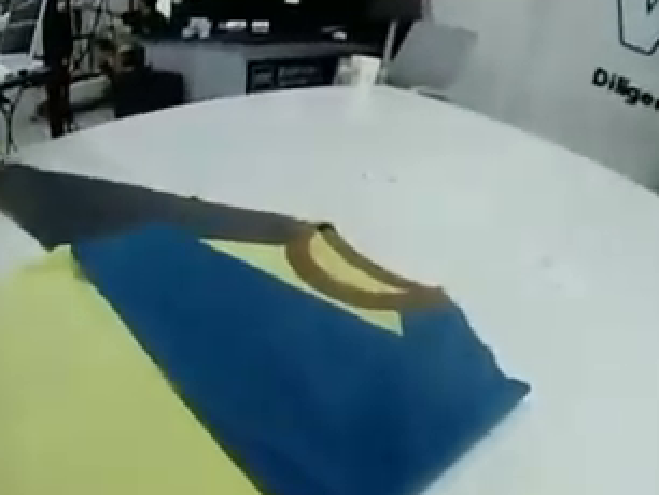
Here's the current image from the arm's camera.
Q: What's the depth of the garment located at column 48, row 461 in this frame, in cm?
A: About 18.4 cm from the camera.
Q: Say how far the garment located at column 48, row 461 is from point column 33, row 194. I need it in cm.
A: That's roughly 39.0 cm.
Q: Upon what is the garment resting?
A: The garment is resting on a white table.
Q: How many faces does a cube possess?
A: Six faces
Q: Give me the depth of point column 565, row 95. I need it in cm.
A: That's 225.4 cm.
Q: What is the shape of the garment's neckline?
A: The neckline is curved, appearing as an elongated oval.
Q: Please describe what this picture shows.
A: The picture shows a blue, yellow and grey garment with a brown collar lying on a white table, with a cluttered desk and a wall bearing dark lettering in the background.
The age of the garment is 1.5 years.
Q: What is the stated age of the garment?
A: 1.5 years
